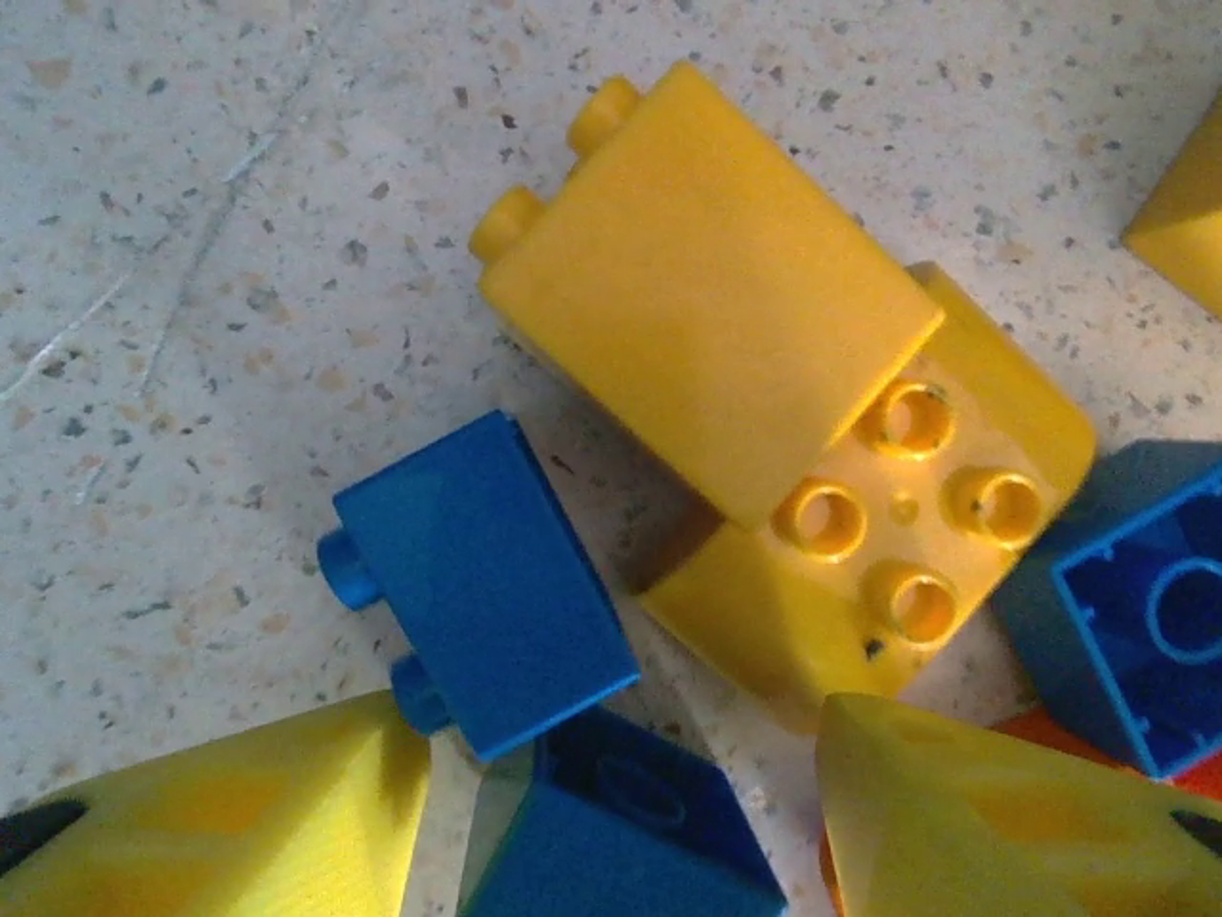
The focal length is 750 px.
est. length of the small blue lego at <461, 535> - 3.1 cm
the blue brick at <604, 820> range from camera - 7.7 cm
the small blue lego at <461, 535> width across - 2.0 cm
